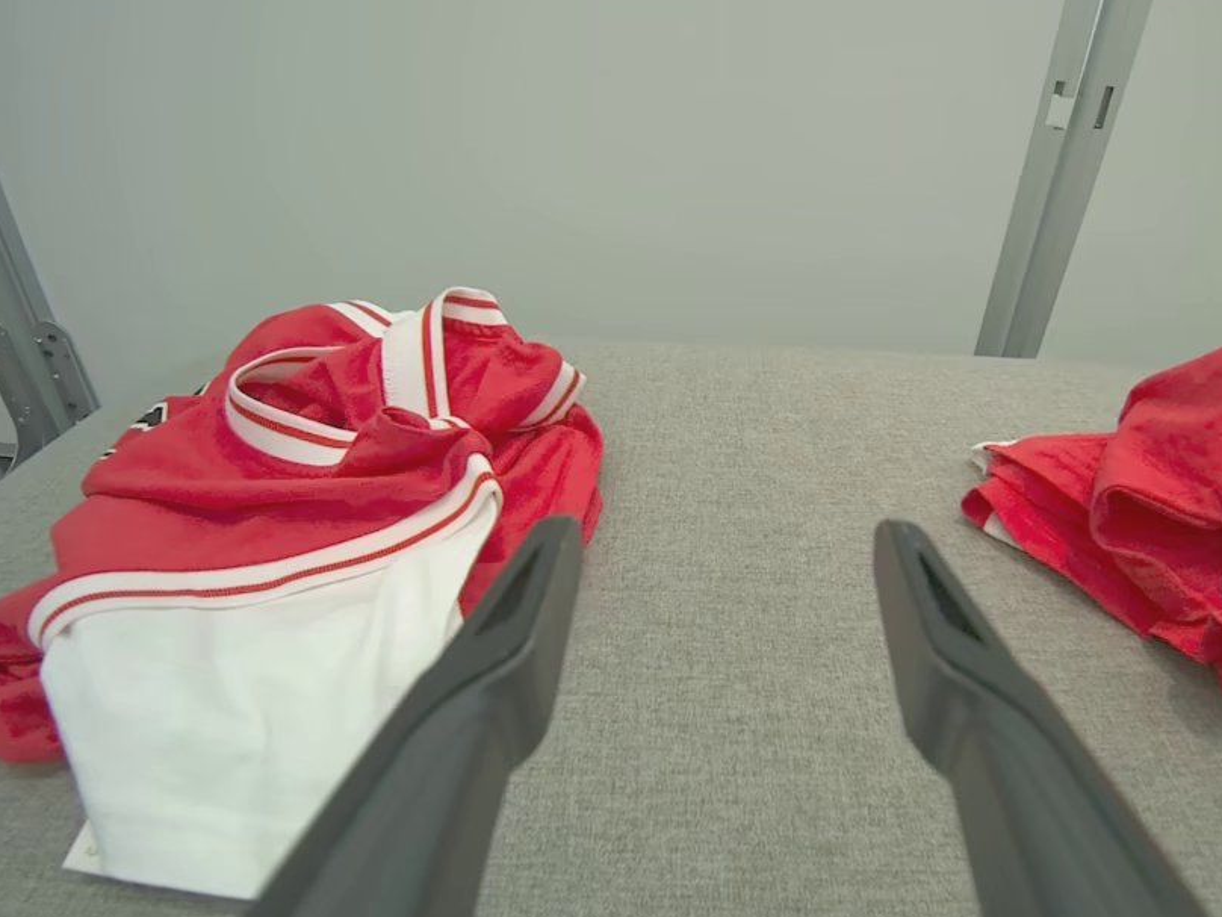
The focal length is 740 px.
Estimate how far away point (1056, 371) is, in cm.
45.3
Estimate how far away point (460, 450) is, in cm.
23.7
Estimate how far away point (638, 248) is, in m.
0.721
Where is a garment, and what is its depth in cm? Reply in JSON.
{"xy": [315, 501], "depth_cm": 24.4}
